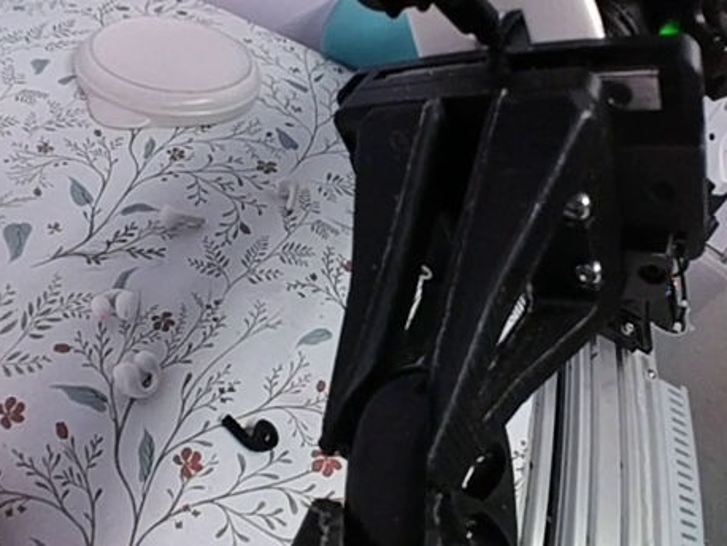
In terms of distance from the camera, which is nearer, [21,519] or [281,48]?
[21,519]

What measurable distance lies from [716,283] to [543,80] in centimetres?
66.3

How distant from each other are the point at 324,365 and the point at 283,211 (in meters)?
0.14

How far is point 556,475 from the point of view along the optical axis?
1.070 ft

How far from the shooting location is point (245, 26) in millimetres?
611

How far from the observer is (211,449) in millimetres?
262

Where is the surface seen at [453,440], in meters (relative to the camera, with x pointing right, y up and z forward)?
(0.016, -0.029, 0.091)

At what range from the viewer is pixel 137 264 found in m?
0.32

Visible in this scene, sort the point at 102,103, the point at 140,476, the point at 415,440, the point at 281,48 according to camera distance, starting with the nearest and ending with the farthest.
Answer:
the point at 415,440 < the point at 140,476 < the point at 102,103 < the point at 281,48

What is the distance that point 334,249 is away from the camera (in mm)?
397

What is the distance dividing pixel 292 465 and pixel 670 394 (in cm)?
34.2

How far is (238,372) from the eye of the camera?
0.30 meters

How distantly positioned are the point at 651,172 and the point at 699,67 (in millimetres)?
29

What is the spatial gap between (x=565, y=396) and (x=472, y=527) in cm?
31.1

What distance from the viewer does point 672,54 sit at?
9.8 cm

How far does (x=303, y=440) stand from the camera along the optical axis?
0.28 m

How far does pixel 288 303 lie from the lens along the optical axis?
0.35 metres

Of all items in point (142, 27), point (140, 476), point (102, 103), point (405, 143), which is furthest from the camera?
point (142, 27)

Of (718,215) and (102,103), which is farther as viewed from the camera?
(718,215)

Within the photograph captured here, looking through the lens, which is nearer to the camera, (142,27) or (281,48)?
(142,27)

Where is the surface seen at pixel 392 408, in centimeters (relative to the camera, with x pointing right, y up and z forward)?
(0.5, -2.4, 9.5)

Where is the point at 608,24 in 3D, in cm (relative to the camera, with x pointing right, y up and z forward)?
(7.8, 7.9, 14.7)

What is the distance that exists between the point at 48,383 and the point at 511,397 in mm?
241
